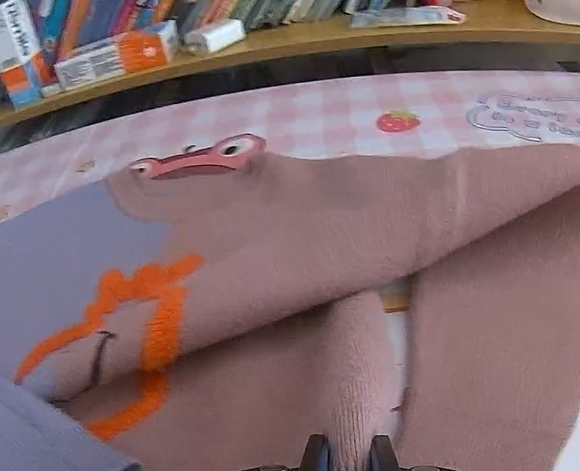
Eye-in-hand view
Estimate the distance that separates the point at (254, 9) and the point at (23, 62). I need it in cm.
roughly 29.0 cm
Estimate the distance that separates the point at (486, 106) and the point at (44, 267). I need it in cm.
roughly 38.2 cm
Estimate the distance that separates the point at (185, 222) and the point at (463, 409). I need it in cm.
roughly 22.6 cm
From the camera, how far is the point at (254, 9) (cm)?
roughly 55.8 cm
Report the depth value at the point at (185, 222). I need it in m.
roughly 0.341 m
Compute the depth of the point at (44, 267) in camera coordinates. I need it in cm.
roughly 30.1 cm
